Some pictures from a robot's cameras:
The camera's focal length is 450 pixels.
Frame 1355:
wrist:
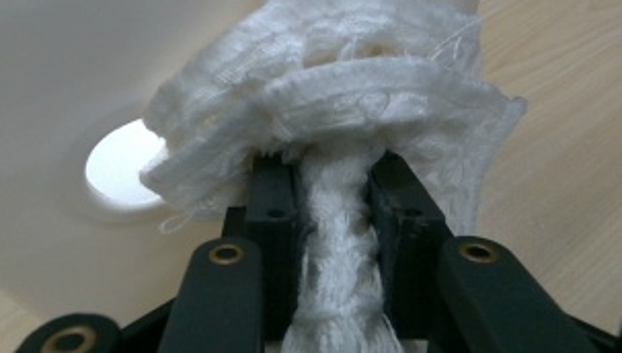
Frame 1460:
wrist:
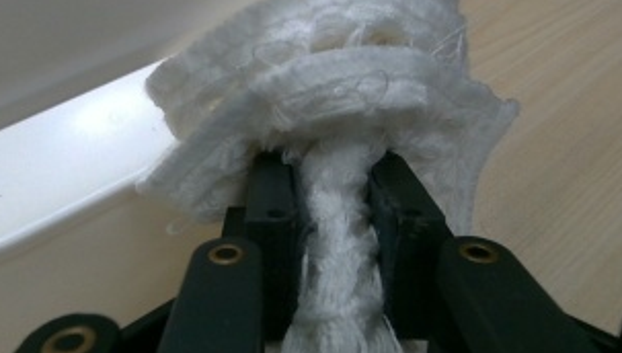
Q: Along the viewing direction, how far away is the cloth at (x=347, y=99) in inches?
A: Roughly 3.4 in.
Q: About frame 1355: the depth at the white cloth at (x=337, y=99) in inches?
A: Roughly 3.3 in.
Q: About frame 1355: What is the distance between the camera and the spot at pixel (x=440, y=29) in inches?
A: Roughly 3.8 in.
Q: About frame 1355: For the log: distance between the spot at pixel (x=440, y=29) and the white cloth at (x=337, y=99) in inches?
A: Roughly 1.3 in.
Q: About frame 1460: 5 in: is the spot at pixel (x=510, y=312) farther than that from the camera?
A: Nope.
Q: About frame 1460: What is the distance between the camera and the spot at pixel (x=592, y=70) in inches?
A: Roughly 9.4 in.
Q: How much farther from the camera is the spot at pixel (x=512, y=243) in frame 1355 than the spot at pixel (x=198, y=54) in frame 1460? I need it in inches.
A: 4.0 in.
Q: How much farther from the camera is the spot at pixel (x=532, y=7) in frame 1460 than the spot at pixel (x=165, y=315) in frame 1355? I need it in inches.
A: 8.2 in.
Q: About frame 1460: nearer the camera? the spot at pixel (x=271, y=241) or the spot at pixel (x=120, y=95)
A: The spot at pixel (x=271, y=241).
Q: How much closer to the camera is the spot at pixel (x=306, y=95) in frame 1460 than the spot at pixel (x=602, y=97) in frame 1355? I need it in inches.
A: 6.3 in.
